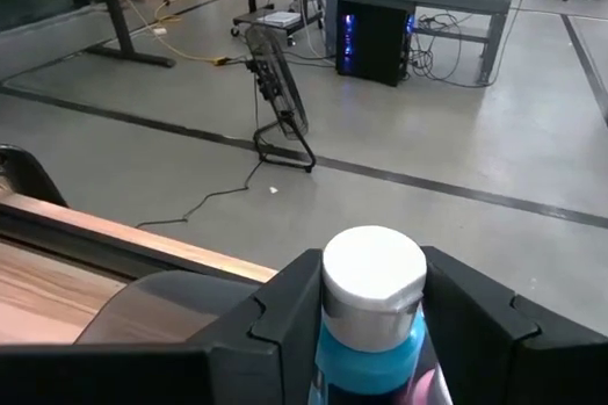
Give your best guess for how wide the white cap at pixel 373,258 is. Measure in cm.
2.6 centimeters
